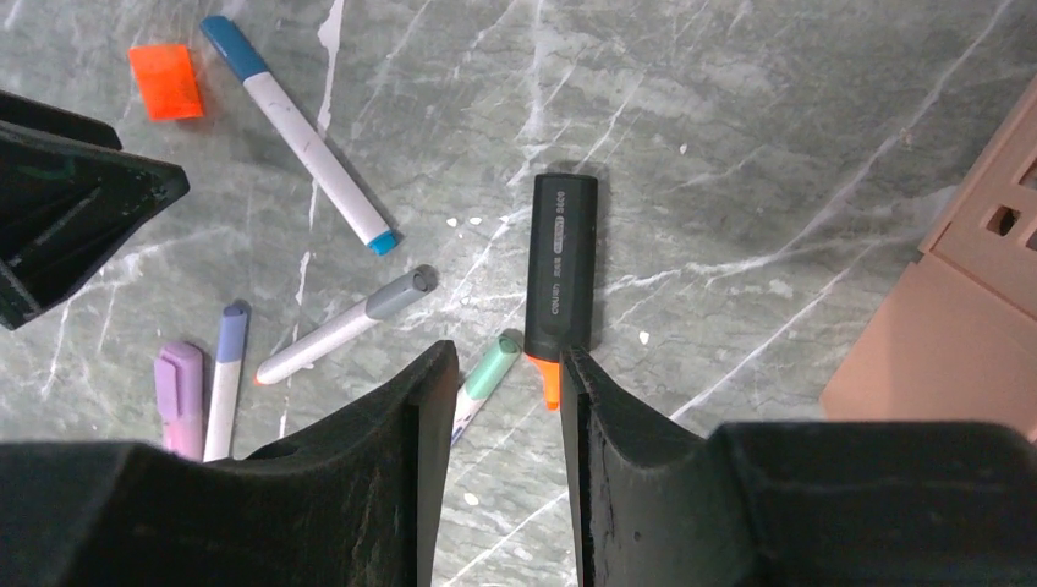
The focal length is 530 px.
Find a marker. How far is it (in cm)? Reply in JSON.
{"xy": [559, 286], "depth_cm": 20.4}
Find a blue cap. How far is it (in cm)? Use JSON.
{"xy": [221, 31], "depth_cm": 22.2}
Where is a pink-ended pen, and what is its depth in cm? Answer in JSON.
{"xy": [177, 363], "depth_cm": 29.2}
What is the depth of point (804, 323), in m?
0.195
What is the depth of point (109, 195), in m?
0.201
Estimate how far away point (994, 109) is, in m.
0.157
